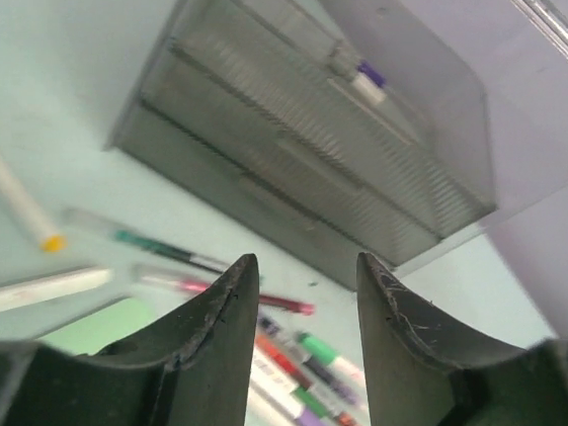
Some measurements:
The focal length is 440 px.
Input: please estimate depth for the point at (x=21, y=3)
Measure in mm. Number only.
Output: 358
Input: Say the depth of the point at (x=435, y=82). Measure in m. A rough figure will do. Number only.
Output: 0.39
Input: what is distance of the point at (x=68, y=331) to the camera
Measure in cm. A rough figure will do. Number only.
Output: 25
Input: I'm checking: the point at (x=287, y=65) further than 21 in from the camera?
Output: No.
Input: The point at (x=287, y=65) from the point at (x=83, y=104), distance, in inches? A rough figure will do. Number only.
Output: 7
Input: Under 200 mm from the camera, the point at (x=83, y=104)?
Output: No.
